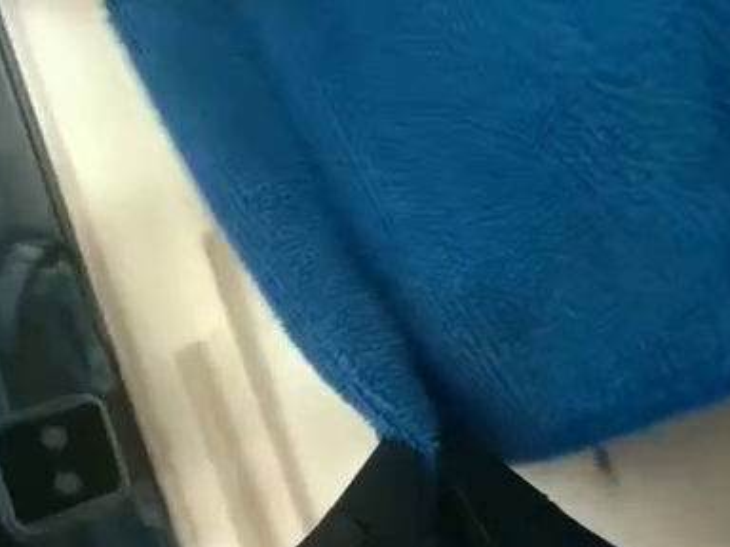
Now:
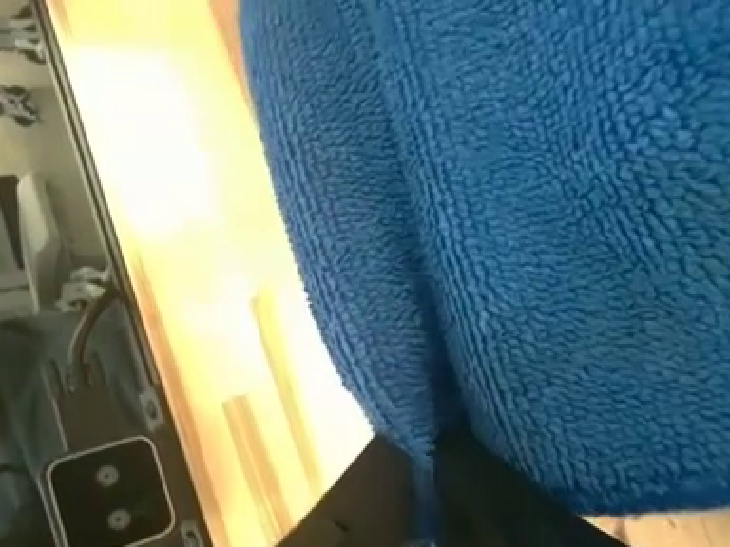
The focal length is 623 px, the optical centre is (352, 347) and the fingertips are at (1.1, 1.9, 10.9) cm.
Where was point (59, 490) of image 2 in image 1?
[2, 455]
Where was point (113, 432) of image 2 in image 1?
[59, 388]
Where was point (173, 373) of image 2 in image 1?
[123, 324]
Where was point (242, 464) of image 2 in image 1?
[198, 420]
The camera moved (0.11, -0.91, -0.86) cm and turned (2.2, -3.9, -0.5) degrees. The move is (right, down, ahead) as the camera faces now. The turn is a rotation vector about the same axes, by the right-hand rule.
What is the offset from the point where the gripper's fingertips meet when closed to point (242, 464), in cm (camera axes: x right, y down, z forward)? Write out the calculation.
Match in image 1: (198, 420)
Lens distortion: small
Corrected for the turn = (198, 420) rotated by (-2.2, 3.9, 0.5) degrees = (241, 442)
Shift in y = 442 − 464 = -22 px
Pixels from centre = 442 − 347 = 95 px
Depth = (focal length × move down − pixels from centre × move ahead) ÷ shift = (623 × (-0.91) − 95 × (-0.86)) ÷ (-22) = (-566.93 − (-81.7)) ÷ (-22) = -485.23 ÷ (-22) = 22.1 cm
Right of the camera = (x − centre x) × depth ÷ focal length = (242 − 352) × 22.1 ÷ 623 = -3.9 cm
Down from the camera = (y − centre y) × depth ÷ focal length = (464 − 347) × 22.1 ÷ 623 = 4.2 cm
Offset = (right, down, depth) − fingertips = (-3.9, 4.2, 22.1) − (1.1, 1.9, 10.9) = (-5.0, 2.3, 11.2) cm
Between the fingers? no
